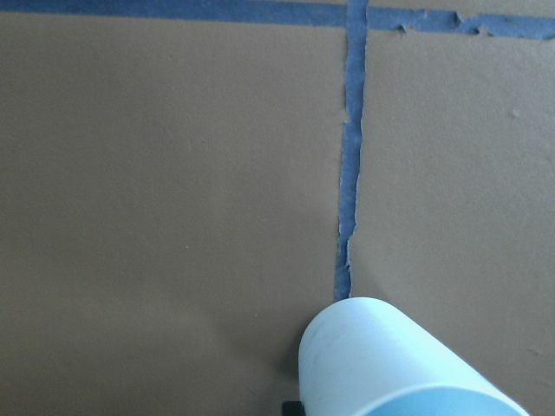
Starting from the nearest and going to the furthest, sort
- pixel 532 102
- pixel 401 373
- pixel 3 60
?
pixel 401 373
pixel 3 60
pixel 532 102

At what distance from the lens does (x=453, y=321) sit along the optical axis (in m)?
0.210

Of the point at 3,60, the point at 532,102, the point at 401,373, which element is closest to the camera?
the point at 401,373

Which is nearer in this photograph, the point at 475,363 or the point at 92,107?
the point at 92,107

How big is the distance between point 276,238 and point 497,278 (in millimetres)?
117

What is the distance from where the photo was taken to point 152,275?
0.192m

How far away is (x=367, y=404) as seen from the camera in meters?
0.110

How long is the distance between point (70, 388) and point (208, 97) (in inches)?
6.11

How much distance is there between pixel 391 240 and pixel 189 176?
103 mm

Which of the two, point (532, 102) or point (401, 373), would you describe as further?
point (532, 102)

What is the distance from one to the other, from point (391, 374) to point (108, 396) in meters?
0.146

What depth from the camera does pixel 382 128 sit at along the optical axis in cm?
19.1

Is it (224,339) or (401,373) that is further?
(224,339)

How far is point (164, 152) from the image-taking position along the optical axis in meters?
0.184

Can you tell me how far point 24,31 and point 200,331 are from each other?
156 mm

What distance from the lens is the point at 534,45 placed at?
0.191 metres

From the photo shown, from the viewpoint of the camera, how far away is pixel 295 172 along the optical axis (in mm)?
191

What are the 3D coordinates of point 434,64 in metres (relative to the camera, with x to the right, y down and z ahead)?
(0.073, -0.068, 0.189)

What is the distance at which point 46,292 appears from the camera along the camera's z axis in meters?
0.188

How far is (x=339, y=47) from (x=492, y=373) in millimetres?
188

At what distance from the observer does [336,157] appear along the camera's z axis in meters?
0.191

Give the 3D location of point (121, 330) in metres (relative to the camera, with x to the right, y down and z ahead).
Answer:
(-0.075, 0.058, 0.194)

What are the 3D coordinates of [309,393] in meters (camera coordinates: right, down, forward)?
(0.011, 0.066, 0.144)
